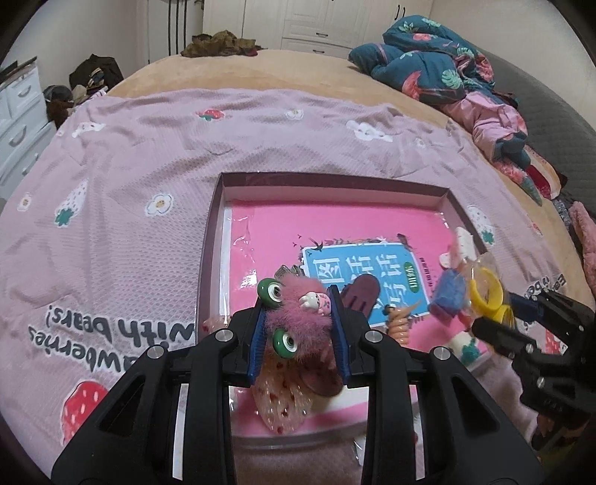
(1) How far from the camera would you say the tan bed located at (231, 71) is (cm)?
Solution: 60.1 cm
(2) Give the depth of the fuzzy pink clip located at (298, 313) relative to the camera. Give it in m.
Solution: 0.092 m
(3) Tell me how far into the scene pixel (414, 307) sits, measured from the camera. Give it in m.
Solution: 0.180 m
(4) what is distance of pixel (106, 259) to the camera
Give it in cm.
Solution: 16.2 cm
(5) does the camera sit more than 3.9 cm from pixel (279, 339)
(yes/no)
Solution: yes
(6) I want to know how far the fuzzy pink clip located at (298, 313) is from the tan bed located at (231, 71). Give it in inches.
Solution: 32.0 in
